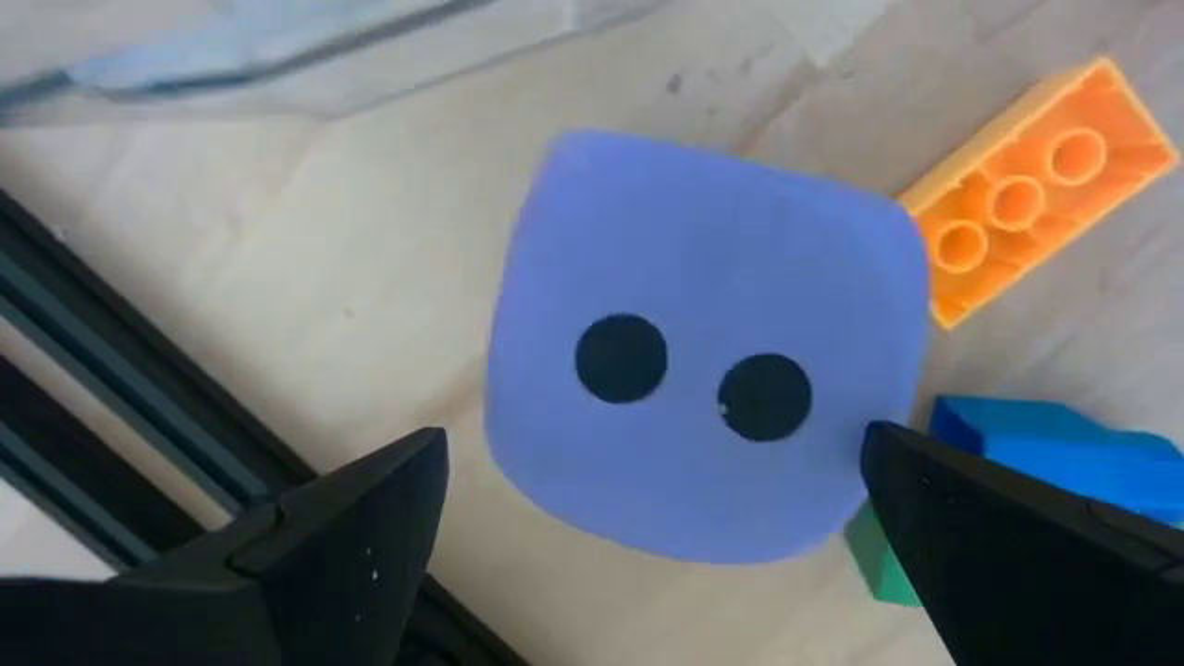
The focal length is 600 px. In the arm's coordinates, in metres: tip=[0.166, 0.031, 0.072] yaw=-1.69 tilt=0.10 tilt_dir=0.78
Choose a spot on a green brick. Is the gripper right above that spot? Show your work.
Green brick: pixel (881, 570)
Where the gripper would land: (652, 443)
Error right in the picture ≈ 0.067 m
Error up in the picture ≈ -0.062 m
Picture right, in the arm's axes = (cos(yaw), sin(yaw)) = (cos(-1.69), sin(-1.69)) = (-0.119, -0.993)
Picture up, in the arm's axes = (-sin(yaw), cos(yaw)) = (0.993, -0.119)
Move = error right · picture right + error up · picture up = 0.067 · (-0.119, -0.993) + (-0.062) · (0.993, -0.119) = (-0.070, -0.059) m
Goal = tip + move = (0.166, 0.031) + (-0.070, -0.059) = (0.096, -0.028) m
Distance to move = √((-0.070)² + (-0.059)²) = 0.092 m
Lined up (within 0.02 m)? 0.092 ≥ 0.02, so no
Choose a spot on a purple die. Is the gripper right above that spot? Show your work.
Purple die: pixel (713, 317)
Where the gripper would land: (652, 443)
Error right in the picture ≈ 0.010 m
Error up in the picture ≈ 0.023 m
Picture right, in the arm's axes = (cos(yaw), sin(yaw)) = (cos(-1.69), sin(-1.69)) = (-0.119, -0.993)
Picture up, in the arm's axes = (-sin(yaw), cos(yaw)) = (0.993, -0.119)
Move = error right · picture right + error up · picture up = 0.010 · (-0.119, -0.993) + 0.023 · (0.993, -0.119) = (0.022, -0.013) m
Goal = tip + move = (0.166, 0.031) + (0.022, -0.013) = (0.188, 0.018) m
Distance to move = √(0.022² + (-0.013)²) = 0.026 m
Lined up (within 0.02 m)? 0.026 ≥ 0.02, so no
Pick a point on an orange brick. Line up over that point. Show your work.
Orange brick: pixel (1075, 148)
Where the gripper would land: (652, 443)
Error right in the picture ≈ 0.099 m
Error up in the picture ≈ 0.052 m
Picture right, in the arm's axes = (cos(yaw), sin(yaw)) = (cos(-1.69), sin(-1.69)) = (-0.119, -0.993)
Picture up, in the arm's axes = (-sin(yaw), cos(yaw)) = (0.993, -0.119)
Move = error right · picture right + error up · picture up = 0.099 · (-0.119, -0.993) + 0.052 · (0.993, -0.119) = (0.040, -0.104) m
Goal = tip + move = (0.166, 0.031) + (0.040, -0.104) = (0.206, -0.073) m
Distance to move = √(0.040² + (-0.104)²) = 0.111 m
Lined up already (within 0.02 m)? 0.111 ≥ 0.02, so no
